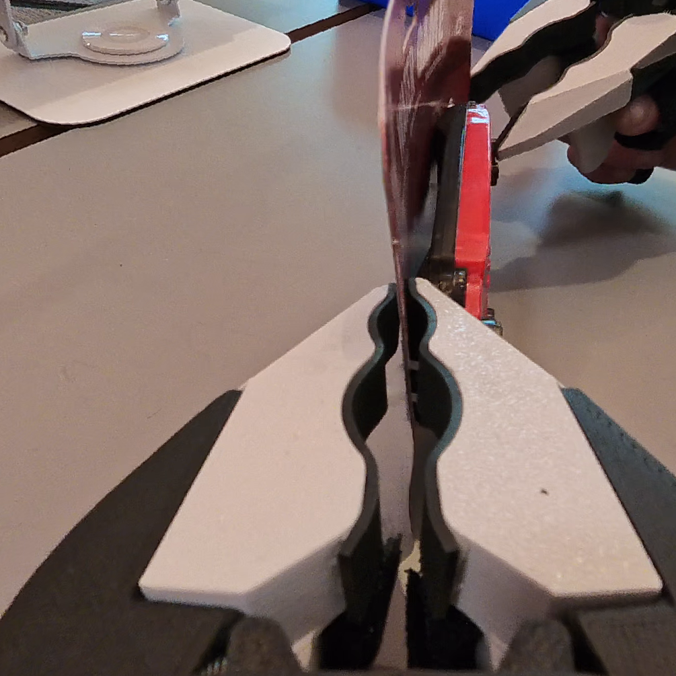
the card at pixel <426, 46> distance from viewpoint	14.4 cm.
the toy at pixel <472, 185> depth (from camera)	17.9 cm.
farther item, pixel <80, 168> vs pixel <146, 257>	Pixel <80, 168>.
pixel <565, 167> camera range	35.9 cm.
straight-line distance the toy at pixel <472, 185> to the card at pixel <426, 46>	4.9 cm.
